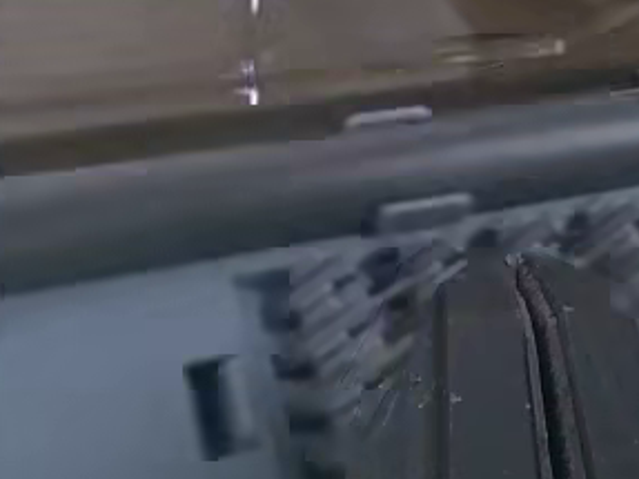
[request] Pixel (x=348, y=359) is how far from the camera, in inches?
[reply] 5.3
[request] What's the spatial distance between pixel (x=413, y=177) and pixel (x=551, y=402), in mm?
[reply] 83
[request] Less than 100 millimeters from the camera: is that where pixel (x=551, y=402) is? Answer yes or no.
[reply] yes
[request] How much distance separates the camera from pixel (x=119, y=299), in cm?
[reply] 13.8
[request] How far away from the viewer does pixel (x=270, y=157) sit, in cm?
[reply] 14.7
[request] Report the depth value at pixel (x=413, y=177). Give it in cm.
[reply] 14.8
